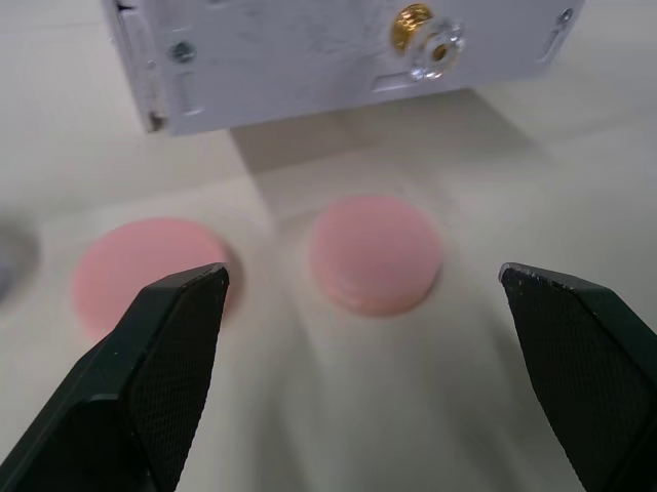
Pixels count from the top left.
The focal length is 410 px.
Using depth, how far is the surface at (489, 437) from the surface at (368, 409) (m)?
That's roughly 0.039 metres.
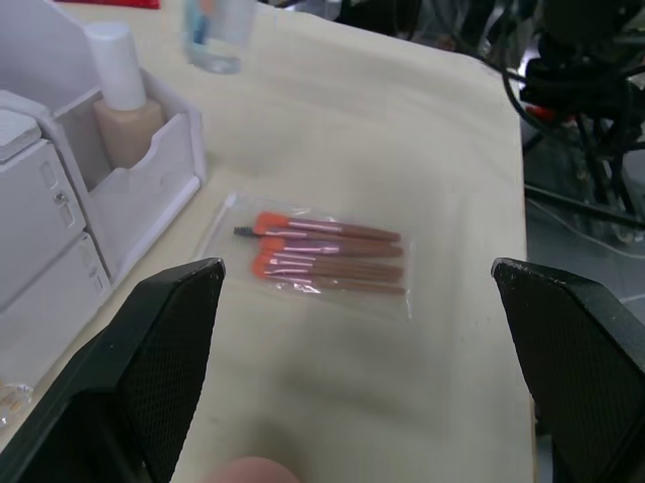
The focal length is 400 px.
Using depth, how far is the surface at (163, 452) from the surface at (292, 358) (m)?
That's roughly 0.172 metres.
